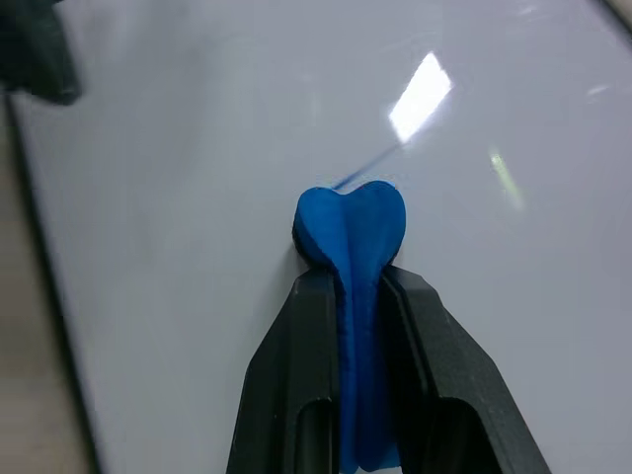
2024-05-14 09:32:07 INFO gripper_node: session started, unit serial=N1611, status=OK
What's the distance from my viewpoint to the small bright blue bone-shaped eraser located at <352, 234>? Around 10.2 centimeters.
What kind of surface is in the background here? A shiny, whitish flat board with dark edges
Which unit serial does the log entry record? The log entry records the unit serial as N1611.
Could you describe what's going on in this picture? Two dark gripper fingers are pinching a soft-looking blue object with a rounded, two-lobed end. Behind it is a glossy whitish surface with a bright reflection and a faint blue streak near the object's tip. A blurry dark shape pokes in at the upper left corner.
